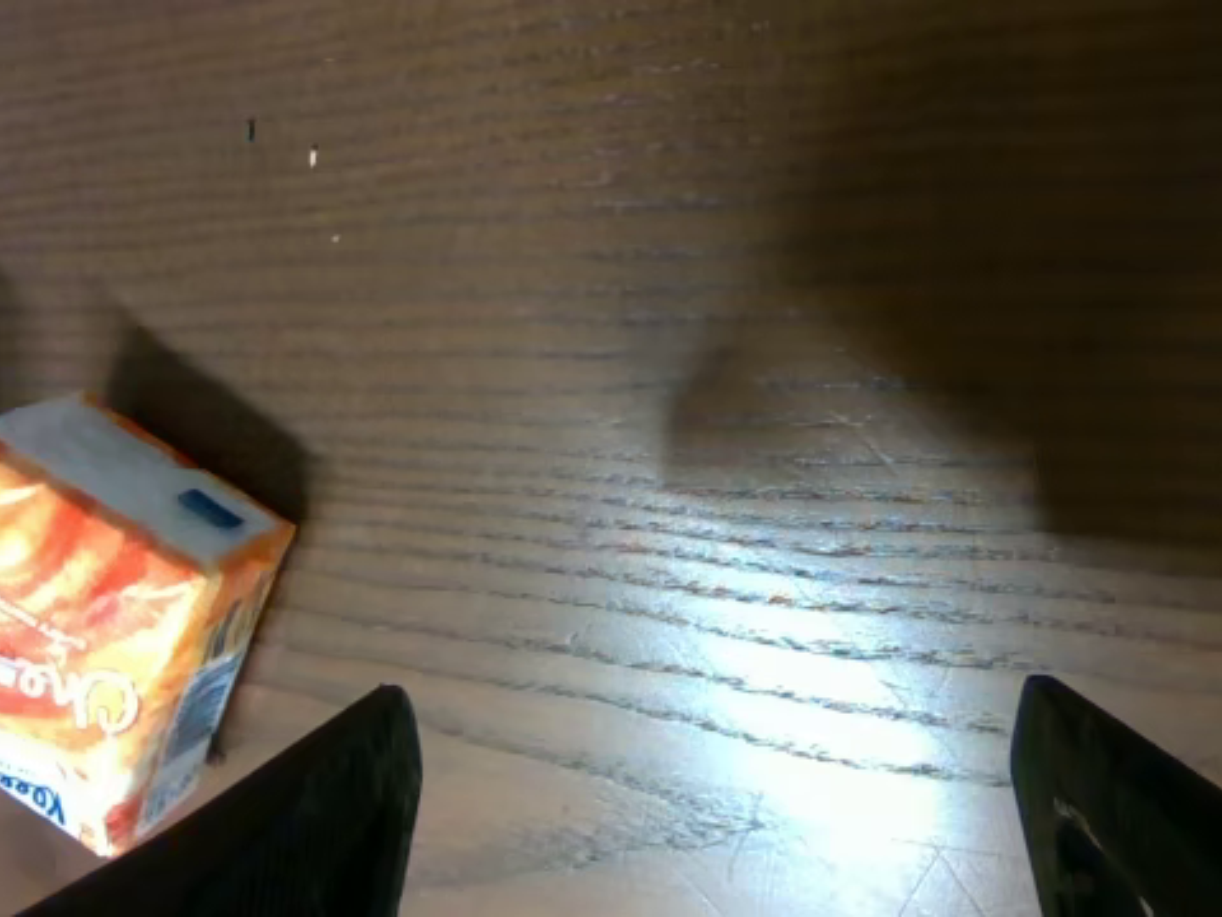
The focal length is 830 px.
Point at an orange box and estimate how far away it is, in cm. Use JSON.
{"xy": [82, 625], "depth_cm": 13.7}
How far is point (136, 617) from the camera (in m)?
0.136
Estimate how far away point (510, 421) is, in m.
0.138
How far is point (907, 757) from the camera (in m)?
0.133
